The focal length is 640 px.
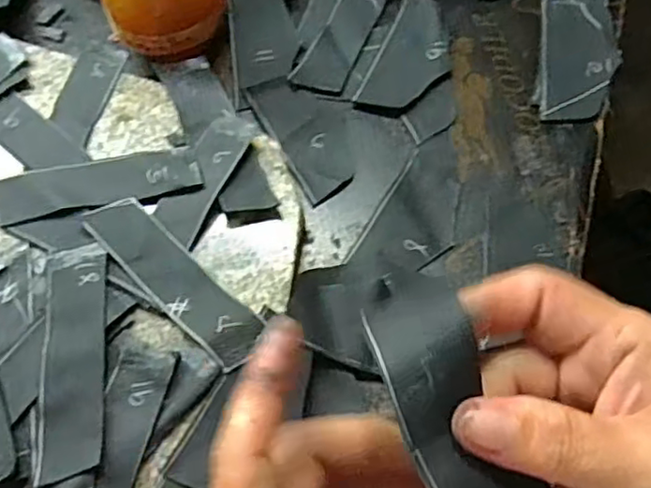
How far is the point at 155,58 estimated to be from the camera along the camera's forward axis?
1.294 feet

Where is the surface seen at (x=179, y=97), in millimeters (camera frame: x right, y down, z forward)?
(-89, -88, 383)

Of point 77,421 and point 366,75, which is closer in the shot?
point 77,421

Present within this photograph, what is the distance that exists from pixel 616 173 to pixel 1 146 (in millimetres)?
1480

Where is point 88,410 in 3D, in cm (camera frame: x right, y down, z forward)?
(-11.1, 7.8, 29.2)

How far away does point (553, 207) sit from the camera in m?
0.370

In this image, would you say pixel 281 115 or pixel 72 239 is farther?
pixel 281 115

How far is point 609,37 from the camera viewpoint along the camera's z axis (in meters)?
0.418

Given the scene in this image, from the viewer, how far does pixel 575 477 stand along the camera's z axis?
0.176 metres

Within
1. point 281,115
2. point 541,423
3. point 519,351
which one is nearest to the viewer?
point 541,423

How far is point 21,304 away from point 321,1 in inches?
10.77

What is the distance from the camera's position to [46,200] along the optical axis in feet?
1.125

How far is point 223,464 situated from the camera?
0.579ft

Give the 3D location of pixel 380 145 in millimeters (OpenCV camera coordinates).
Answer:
(33, -59, 391)

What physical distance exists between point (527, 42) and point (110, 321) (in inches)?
12.33

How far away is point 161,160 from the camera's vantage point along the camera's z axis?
1.173 feet

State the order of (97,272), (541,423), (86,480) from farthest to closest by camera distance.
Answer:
1. (97,272)
2. (86,480)
3. (541,423)

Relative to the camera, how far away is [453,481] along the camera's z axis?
17.9 cm

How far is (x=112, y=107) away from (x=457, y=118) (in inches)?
8.25

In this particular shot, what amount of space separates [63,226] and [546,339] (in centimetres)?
25.2

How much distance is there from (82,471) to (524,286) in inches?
8.23

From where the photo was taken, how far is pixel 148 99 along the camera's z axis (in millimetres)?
383
